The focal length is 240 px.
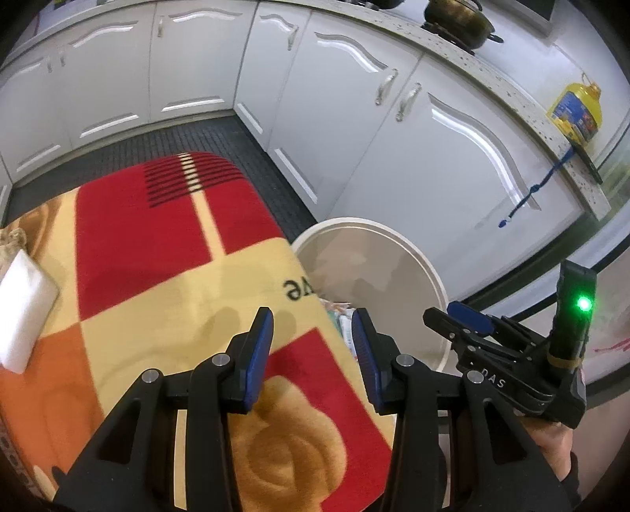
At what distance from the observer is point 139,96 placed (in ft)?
2.377

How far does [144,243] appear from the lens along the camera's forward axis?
167mm

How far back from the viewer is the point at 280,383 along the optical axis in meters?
0.151

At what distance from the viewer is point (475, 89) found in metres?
0.294

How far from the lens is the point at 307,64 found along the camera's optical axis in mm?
598

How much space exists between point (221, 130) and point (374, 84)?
0.898m

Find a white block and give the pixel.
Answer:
[23,310]

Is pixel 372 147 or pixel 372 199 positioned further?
pixel 372 199

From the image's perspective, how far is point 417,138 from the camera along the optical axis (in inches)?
17.79

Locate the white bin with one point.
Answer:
(428,271)

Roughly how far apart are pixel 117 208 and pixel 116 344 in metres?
0.127

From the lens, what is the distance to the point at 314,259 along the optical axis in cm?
37.3

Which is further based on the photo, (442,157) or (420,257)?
(442,157)

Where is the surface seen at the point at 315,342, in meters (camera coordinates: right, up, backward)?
(0.002, -0.064, -0.176)

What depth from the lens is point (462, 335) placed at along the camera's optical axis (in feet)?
0.530

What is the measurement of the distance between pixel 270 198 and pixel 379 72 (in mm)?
619

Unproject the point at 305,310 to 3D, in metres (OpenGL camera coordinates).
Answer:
(-0.005, -0.041, -0.187)

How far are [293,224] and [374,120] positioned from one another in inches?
19.00
